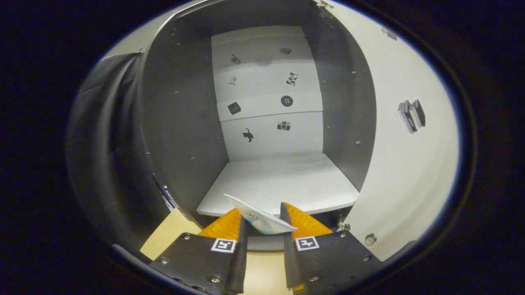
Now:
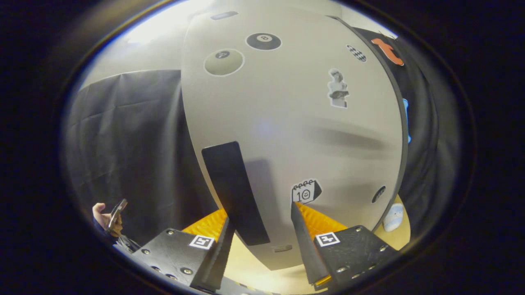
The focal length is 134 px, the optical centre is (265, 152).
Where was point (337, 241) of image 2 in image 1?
on the gripper
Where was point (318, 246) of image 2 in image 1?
on the gripper
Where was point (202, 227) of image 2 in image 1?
on the gripper
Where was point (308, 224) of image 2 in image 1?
moved
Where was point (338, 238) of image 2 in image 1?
on the gripper
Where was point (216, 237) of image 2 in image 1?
on the gripper
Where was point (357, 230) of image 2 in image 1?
on the gripper
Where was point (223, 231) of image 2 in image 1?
on the gripper
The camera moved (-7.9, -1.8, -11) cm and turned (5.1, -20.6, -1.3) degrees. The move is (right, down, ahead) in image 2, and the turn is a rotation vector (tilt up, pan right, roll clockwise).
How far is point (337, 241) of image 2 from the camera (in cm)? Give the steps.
In image 1: it moves with the camera, so can't triangulate
Estimated depth: about 5.7 cm
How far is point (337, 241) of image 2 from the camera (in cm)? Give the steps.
In image 1: it moves with the camera, so can't triangulate
Estimated depth: about 5.6 cm
